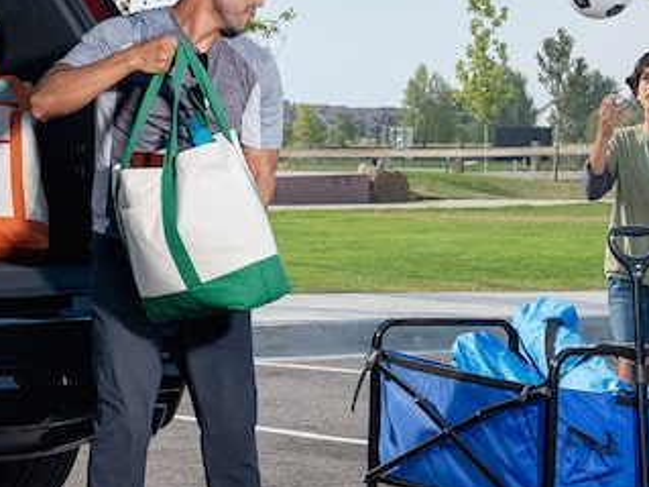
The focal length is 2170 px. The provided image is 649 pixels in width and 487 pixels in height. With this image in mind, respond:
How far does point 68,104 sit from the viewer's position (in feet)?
17.3

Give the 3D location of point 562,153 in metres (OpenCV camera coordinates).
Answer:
(5.36, -2.02, 49.87)

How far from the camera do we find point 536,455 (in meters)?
5.58

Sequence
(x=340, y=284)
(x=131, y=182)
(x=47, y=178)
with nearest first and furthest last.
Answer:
(x=131, y=182) → (x=47, y=178) → (x=340, y=284)

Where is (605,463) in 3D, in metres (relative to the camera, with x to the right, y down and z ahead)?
(0.70, 0.55, 5.55)

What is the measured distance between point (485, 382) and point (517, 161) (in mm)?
54525

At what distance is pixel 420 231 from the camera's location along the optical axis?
26084 mm

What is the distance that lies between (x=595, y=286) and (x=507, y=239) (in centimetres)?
665

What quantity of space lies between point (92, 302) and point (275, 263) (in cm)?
48

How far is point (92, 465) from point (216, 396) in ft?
1.19

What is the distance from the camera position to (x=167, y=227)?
16.7 feet

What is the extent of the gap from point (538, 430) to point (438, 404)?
1.36 feet

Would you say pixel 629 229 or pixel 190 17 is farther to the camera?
pixel 629 229

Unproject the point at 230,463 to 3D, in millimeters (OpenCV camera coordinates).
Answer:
(-237, 558, 5497)

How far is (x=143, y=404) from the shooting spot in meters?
5.35

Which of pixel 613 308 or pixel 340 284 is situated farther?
pixel 340 284

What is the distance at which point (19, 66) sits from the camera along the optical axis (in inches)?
245

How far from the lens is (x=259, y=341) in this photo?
41.7 ft

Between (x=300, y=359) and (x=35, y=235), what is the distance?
660 cm

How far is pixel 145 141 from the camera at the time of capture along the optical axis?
17.5 ft

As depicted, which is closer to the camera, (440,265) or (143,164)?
(143,164)

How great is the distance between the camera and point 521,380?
5.76 meters

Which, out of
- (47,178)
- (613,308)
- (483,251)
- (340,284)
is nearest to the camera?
(47,178)
